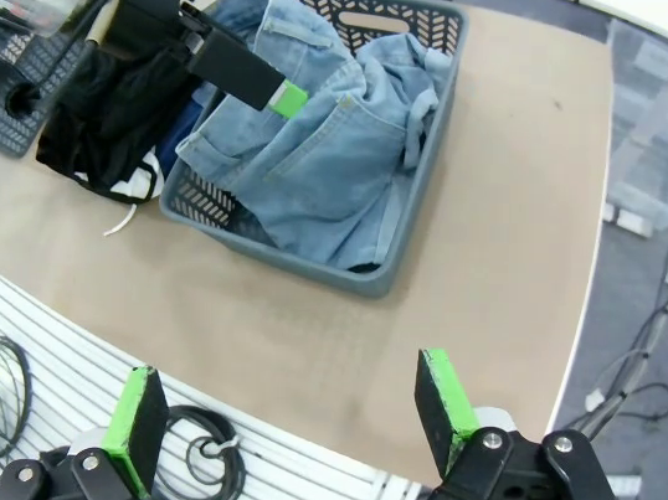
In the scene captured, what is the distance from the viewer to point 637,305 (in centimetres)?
121.1

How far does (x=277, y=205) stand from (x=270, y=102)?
0.17 metres

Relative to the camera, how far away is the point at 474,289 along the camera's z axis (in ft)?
1.47

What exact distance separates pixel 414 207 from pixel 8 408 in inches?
31.89

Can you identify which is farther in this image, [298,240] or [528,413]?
[298,240]

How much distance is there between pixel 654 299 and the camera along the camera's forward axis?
3.946 feet

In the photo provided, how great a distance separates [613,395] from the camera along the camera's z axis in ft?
3.73

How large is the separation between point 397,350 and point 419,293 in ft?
0.20

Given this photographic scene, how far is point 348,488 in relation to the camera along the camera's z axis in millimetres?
538

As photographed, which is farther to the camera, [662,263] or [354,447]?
[662,263]

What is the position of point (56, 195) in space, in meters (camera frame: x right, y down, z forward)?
(-0.419, -0.084, 0.591)

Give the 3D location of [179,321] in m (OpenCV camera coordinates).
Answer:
(-0.177, 0.083, 0.493)

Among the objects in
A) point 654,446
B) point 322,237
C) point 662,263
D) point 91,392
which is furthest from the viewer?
point 662,263

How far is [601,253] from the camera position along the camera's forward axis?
4.212ft

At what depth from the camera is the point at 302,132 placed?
38.5cm

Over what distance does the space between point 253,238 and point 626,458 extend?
51.62 inches

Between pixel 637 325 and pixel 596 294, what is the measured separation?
0.18 m

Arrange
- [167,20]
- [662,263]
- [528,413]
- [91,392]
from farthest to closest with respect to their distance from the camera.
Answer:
[662,263]
[91,392]
[528,413]
[167,20]

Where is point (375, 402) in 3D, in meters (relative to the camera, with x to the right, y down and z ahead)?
(0.042, 0.151, 0.431)

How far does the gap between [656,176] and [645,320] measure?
49.6cm

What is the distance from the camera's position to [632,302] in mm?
1218

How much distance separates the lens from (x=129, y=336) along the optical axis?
49.9cm

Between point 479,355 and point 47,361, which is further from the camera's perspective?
point 47,361
